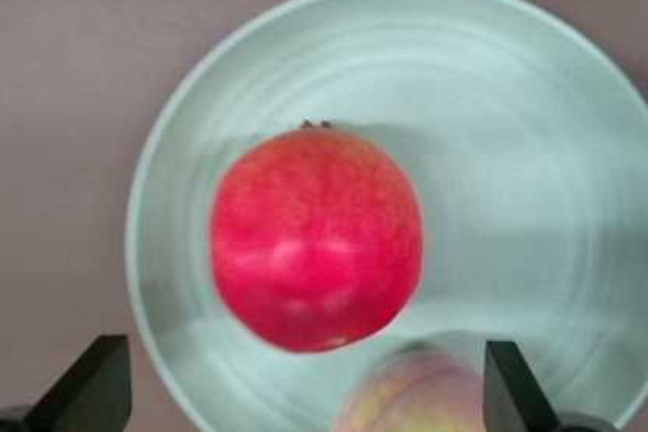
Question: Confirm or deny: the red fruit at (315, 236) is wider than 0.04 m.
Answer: Yes.

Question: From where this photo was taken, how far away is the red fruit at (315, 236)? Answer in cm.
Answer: 20.0 cm.

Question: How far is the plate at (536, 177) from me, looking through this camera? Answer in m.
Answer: 0.263 m.

